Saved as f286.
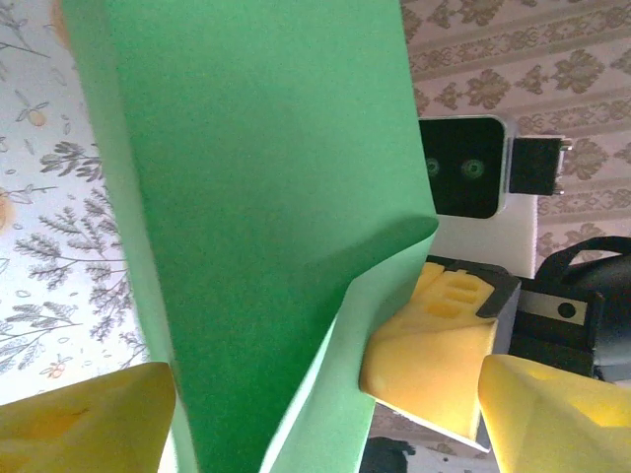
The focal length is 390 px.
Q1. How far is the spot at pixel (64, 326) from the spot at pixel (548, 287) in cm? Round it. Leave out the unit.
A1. 26

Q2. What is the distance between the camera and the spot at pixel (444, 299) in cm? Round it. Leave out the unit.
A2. 12

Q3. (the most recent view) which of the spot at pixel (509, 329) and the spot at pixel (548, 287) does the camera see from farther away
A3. spot at pixel (548, 287)

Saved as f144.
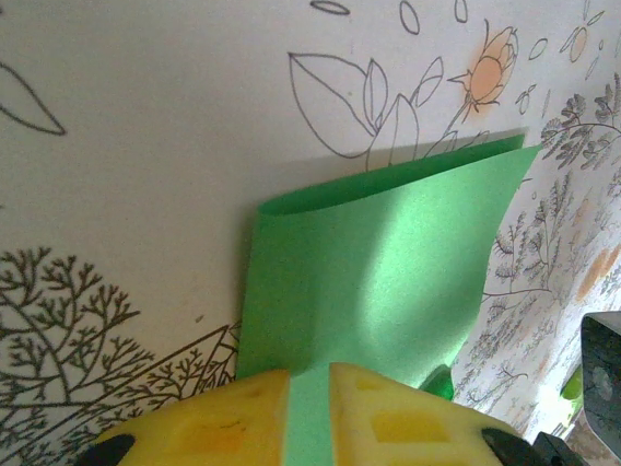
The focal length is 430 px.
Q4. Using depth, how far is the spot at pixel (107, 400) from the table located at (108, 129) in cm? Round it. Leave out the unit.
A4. 4

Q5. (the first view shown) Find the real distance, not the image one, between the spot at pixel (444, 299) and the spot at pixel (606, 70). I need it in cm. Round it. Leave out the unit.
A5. 68

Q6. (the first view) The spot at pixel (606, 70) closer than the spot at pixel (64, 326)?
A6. Nope

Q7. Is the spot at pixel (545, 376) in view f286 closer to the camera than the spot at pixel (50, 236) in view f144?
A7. Nope

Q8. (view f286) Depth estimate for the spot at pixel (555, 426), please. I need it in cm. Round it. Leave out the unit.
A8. 6

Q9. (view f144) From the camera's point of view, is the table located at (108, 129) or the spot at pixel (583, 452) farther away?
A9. spot at pixel (583, 452)

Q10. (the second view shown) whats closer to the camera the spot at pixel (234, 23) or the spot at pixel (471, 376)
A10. spot at pixel (234, 23)

